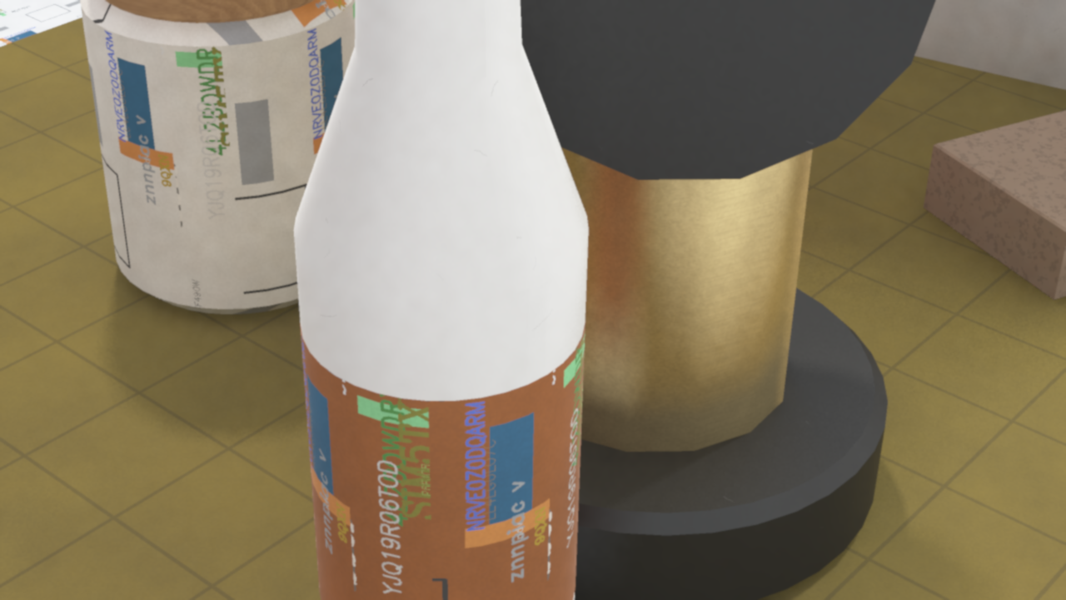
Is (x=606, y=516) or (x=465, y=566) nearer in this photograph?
(x=465, y=566)

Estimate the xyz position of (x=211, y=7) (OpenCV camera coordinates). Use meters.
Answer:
(-0.096, -0.087, 0.502)

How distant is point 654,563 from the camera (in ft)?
1.417

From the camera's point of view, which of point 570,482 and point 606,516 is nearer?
point 570,482

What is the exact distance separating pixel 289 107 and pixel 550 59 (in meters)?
0.176

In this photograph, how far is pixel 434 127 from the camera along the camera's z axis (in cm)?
31.2

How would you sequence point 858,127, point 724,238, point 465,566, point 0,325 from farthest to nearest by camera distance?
point 858,127 > point 0,325 > point 724,238 > point 465,566

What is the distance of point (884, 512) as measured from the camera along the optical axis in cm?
48.3

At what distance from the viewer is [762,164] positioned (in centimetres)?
38.3

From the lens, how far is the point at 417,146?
31.3cm

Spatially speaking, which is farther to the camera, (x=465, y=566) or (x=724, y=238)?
(x=724, y=238)

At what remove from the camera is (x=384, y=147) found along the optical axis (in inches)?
12.38

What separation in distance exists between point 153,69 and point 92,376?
10.0cm

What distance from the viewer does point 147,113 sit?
52.1cm

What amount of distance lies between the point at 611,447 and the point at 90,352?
7.50 inches

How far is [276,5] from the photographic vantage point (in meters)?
0.509

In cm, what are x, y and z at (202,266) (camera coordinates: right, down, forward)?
(-10.7, -1.1, 54.7)

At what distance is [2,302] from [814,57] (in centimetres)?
31.7

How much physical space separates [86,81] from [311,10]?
0.744ft

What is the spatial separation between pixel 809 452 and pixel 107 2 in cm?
25.3

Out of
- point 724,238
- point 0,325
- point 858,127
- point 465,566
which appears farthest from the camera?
point 858,127

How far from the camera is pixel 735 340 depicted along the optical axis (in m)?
0.436

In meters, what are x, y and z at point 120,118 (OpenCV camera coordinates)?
(-0.130, -0.057, 0.530)
